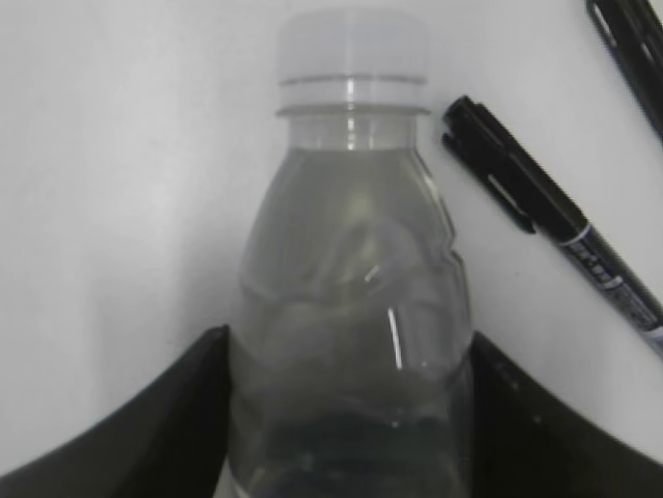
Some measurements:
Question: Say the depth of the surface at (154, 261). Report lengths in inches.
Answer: 5.3 in

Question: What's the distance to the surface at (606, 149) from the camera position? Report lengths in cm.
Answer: 14.3 cm

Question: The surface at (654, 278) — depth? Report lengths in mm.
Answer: 150 mm

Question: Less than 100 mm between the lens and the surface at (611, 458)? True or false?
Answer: true

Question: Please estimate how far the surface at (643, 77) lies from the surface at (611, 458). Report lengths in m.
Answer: 0.106 m

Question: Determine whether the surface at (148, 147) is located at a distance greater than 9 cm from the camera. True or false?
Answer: true

